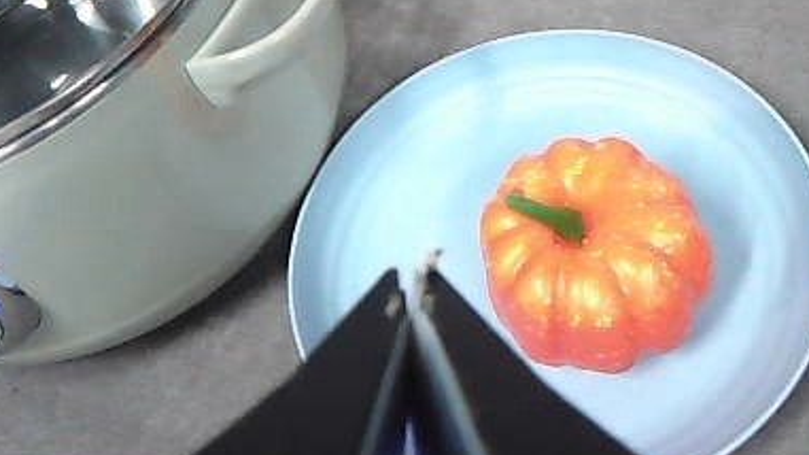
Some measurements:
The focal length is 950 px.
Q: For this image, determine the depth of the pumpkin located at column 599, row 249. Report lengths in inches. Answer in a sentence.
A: The pumpkin located at column 599, row 249 appears at a camera distance of 12.3 in.
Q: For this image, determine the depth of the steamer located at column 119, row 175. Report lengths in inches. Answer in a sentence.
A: The steamer located at column 119, row 175 appears at a camera distance of 12.7 in.
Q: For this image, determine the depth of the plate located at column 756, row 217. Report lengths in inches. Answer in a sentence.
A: The plate located at column 756, row 217 appears at a camera distance of 14.1 in.
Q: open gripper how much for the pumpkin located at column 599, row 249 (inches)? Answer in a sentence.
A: A gripper closing on the pumpkin located at column 599, row 249 needs an opening of about 2.9 in.
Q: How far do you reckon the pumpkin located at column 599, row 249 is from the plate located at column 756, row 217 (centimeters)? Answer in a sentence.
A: The distance of the pumpkin located at column 599, row 249 from the plate located at column 756, row 217 is about 8.3 cm.
